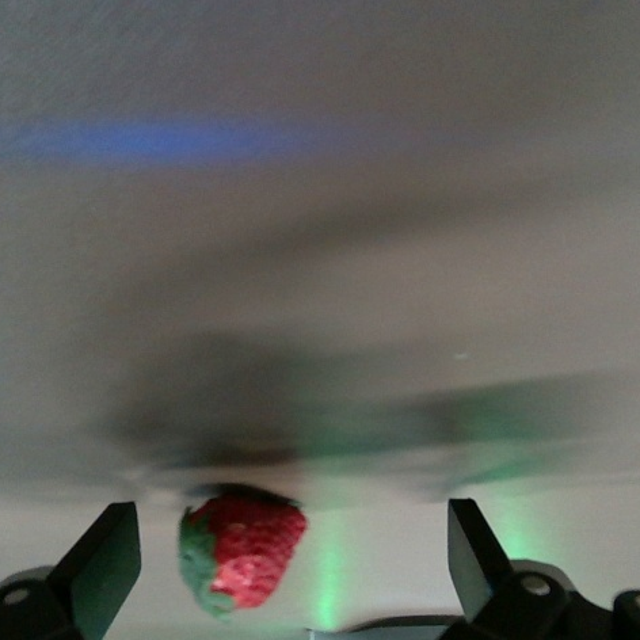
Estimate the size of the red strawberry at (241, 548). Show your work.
True span ≈ 3.0 cm
Endpoints: (237, 608), (246, 493)
Span in pixels = √((246 - 237)² + (608 - 493)²) = 115 px
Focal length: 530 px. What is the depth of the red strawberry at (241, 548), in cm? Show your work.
Depth = focal length · true span / span in pixels = 530 · 3.0 / 115 = 13.8 cm
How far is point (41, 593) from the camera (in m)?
0.104
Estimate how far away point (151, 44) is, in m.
0.049
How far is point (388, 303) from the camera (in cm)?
8.1
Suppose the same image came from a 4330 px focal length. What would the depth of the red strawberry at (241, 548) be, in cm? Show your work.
Depth = focal length · true span / span in pixels = 4330 · 3.0 / 115 = 113.0 cm
